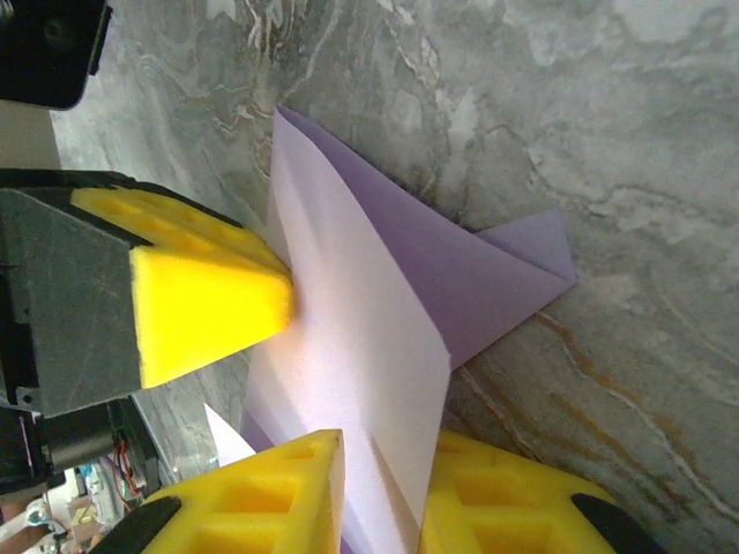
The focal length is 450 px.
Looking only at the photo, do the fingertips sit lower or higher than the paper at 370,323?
Lower
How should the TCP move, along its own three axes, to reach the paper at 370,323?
0.001 m left / 0.022 m up / 0.013 m forward
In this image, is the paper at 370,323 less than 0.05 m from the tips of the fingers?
Yes
